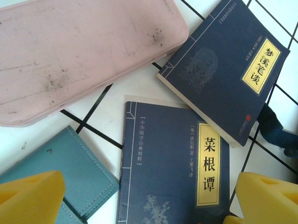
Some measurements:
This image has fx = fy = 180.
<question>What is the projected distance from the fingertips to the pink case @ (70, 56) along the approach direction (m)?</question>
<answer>0.091 m</answer>
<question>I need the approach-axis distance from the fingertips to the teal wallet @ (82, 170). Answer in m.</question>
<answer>0.050 m</answer>
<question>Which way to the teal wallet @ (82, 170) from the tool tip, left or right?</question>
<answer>left</answer>
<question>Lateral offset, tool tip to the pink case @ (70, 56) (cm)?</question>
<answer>left by 6.7 cm</answer>
